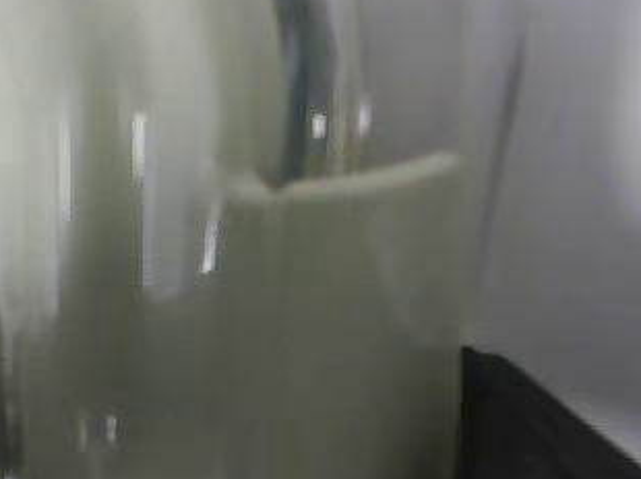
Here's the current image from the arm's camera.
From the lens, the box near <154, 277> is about 3.6 inches away.
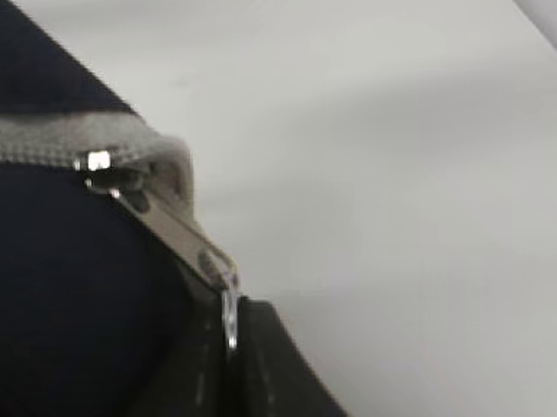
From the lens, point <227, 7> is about 16.9 inches away.
